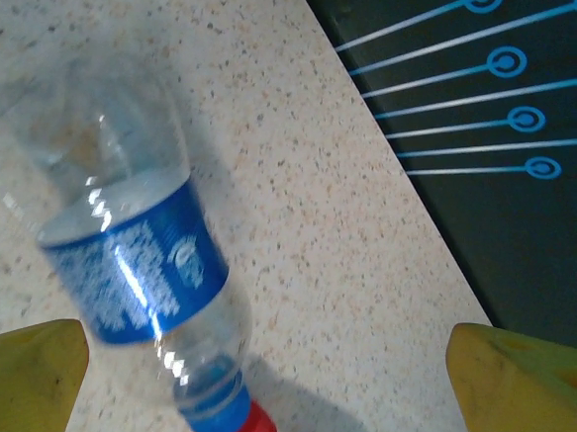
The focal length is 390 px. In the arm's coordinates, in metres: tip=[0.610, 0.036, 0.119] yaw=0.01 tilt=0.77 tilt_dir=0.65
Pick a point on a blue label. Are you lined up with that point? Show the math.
Blue label: at (132, 261)
Spot straight below the gripper: (185, 299)
Offset right in the picture ≈ -0.017 m
Offset up in the picture ≈ 0.014 m
Picture right, in the arm's axes = (cos(yaw), sin(yaw)) = (cos(0.01), sin(0.01)) = (1.000, 0.010)
Picture up, in the arm's axes = (-sin(yaw), cos(yaw)) = (-0.010, 1.000)
Move = offset right * picture right + offset up * picture up = -0.017 * (1.000, 0.010) + 0.014 * (-0.010, 1.000) = (-0.017, 0.014) m
Goal = tip + move = (0.610, 0.036) + (-0.017, 0.014) = (0.593, 0.050) m
Length of the move = sqrt((-0.017)^2 + 0.014^2) = 0.022 m
Lined up (within 0.02 m)? 0.022 >= 0.02, so no
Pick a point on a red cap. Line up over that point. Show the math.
Red cap: at (258, 421)
Spot straight below the gripper: (185, 299)
Offset right in the picture ≈ 0.055 m
Offset up in the picture ≈ -0.081 m
Picture right, in the arm's axes = (cos(yaw), sin(yaw)) = (cos(0.01), sin(0.01)) = (1.000, 0.010)
Picture up, in the arm's axes = (-sin(yaw), cos(yaw)) = (-0.010, 1.000)
Move = offset right * picture right + offset up * picture up = 0.055 * (1.000, 0.010) + (-0.081) * (-0.010, 1.000) = (0.056, -0.080) m
Goal = tip + move = (0.610, 0.036) + (0.056, -0.080) = (0.666, -0.044) m
Length of the move = sqrt(0.056^2 + (-0.080)^2) = 0.098 m
Lined up to begin with (within 0.02 m)? 0.098 >= 0.02, so no
